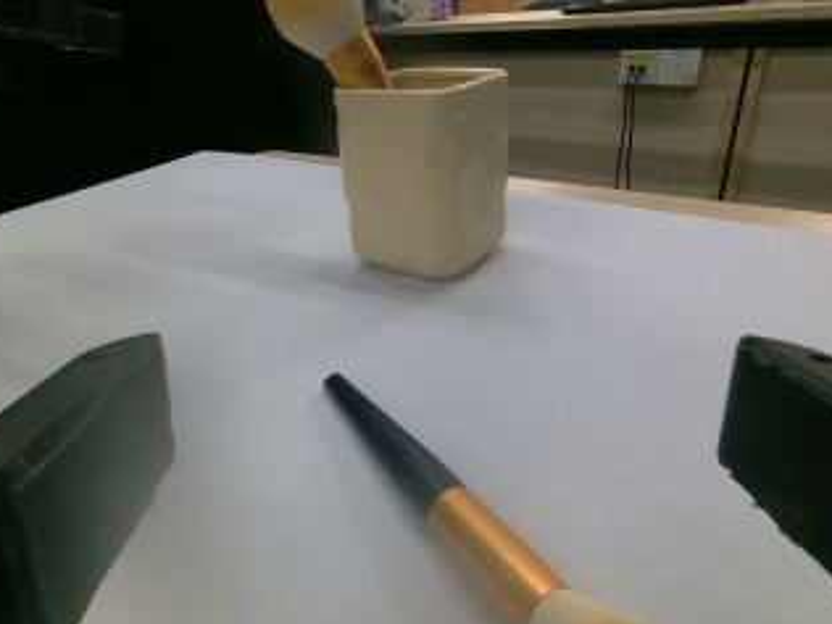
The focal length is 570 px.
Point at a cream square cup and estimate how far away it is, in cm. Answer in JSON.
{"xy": [422, 167], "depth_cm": 30.0}
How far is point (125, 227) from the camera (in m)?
0.48
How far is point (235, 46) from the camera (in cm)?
119.1
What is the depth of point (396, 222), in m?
0.33
